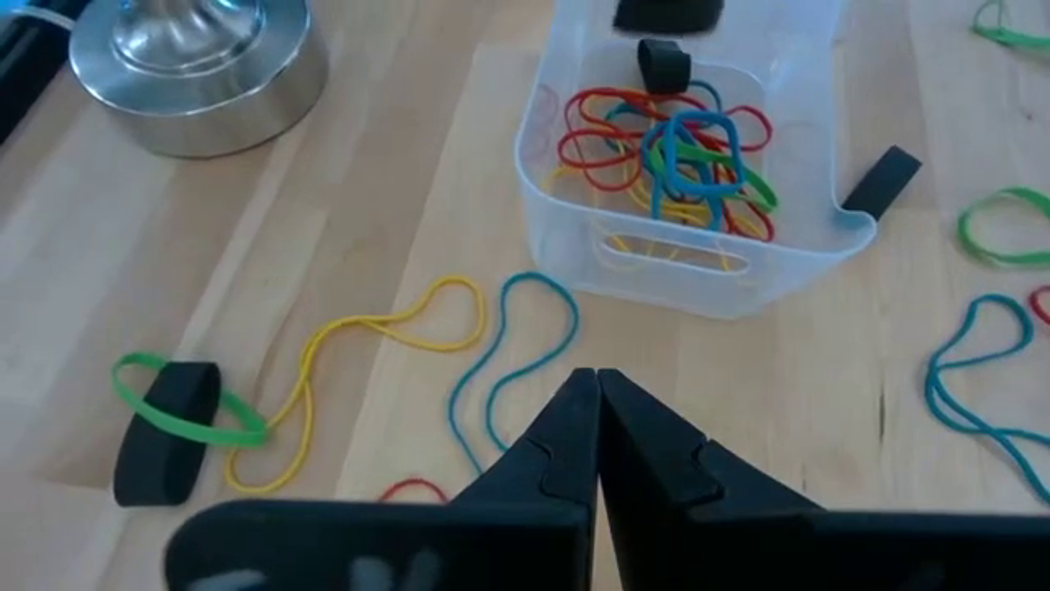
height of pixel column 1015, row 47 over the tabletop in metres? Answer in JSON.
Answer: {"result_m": 0.000}
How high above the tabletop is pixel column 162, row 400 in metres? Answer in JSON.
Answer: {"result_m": 0.017}
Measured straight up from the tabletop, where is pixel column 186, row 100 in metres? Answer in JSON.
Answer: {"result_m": 0.032}
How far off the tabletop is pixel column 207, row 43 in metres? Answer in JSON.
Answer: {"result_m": 0.043}
